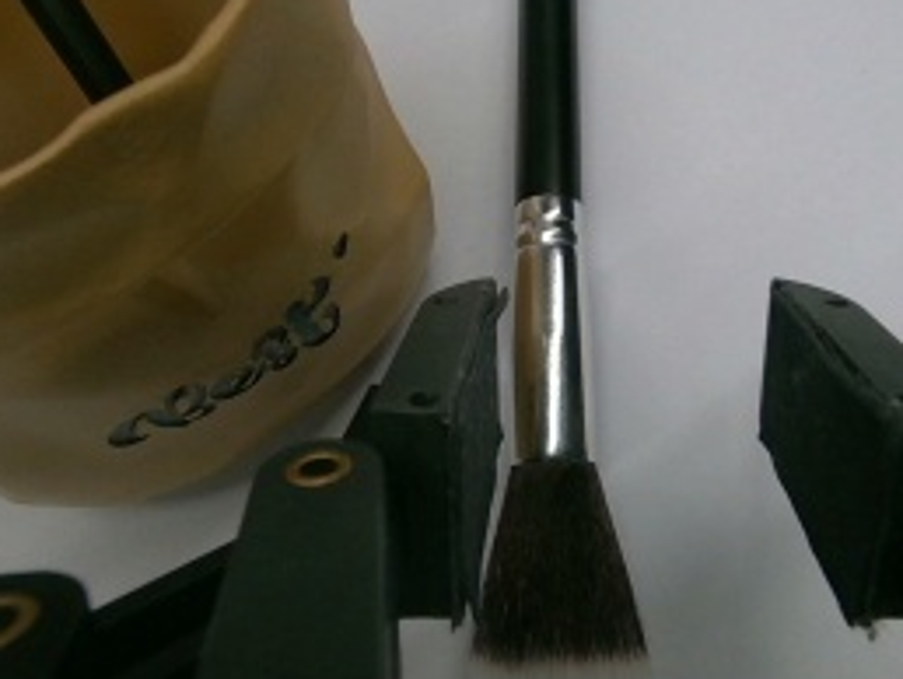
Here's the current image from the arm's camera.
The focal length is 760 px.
Q1. Is the makeup brush at <561, 638> nearer the camera than the tan pouch, or is it the reverse? Use a full sentence.
A1. Comparing how far the makeup brush at <561, 638> and the tan pouch are from the camera, the nearer is the tan pouch.

Q2. How wide must the gripper open to fit around the silver ferrule? Use inches. Tell me briefly.
A2. For the silver ferrule, the width is 0.4 in.

Q3. Camera distance of the silver ferrule? Use inches. Tell me briefly.
A3. The silver ferrule sits 4.8 in from the camera.

Q4. Need to know how long the silver ferrule is before moving on. Use inches. Use a full sentence.
A4. Measured along its longest side, the silver ferrule is about 1.8 in.

